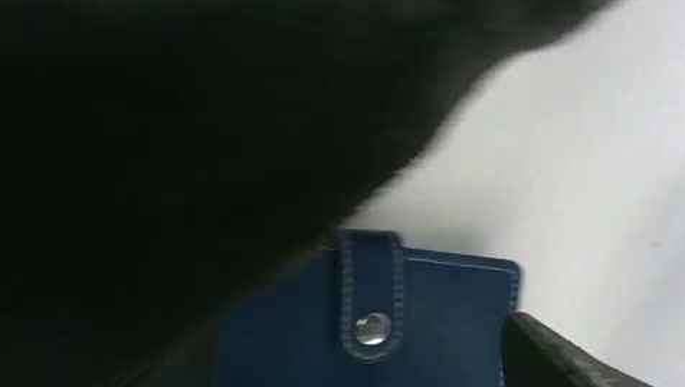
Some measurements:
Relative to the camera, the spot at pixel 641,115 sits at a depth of 0.255 meters.
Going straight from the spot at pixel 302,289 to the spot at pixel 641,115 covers 0.165 meters.
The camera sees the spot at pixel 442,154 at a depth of 0.219 meters.
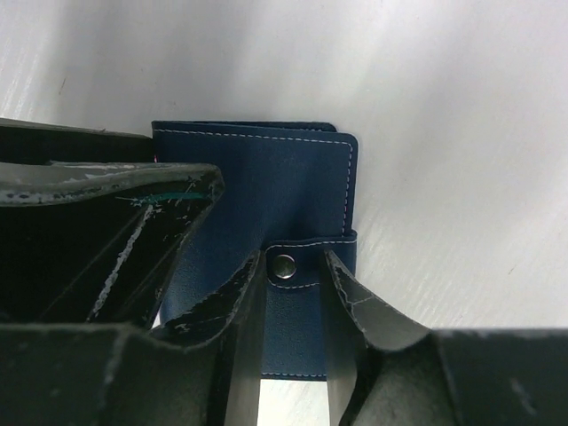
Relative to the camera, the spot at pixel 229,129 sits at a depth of 0.148 meters.
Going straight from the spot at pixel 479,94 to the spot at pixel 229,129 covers 0.100 meters.
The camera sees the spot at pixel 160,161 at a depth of 0.151 meters.
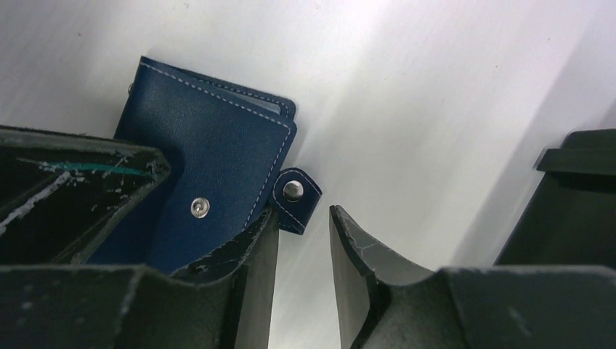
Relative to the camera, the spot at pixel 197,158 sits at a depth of 0.138 meters.
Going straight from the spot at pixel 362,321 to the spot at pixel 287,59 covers 0.132 meters.
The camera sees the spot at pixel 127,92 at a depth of 0.148 meters.
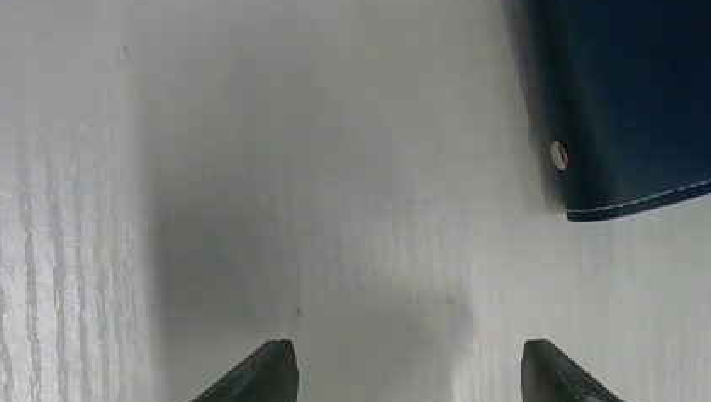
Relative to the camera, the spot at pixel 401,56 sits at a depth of 0.164 meters.
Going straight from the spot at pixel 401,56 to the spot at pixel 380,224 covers 0.037 meters.
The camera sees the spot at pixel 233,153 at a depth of 0.158 meters.
